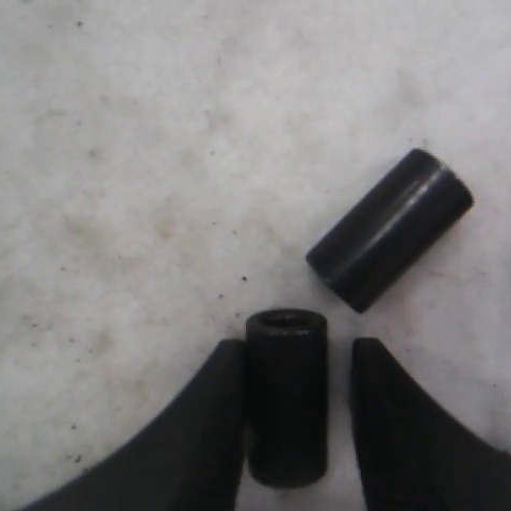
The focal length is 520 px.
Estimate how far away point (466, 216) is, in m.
0.125
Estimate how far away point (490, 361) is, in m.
0.129
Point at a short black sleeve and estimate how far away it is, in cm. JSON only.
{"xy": [285, 405], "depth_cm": 10.6}
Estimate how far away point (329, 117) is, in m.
0.120
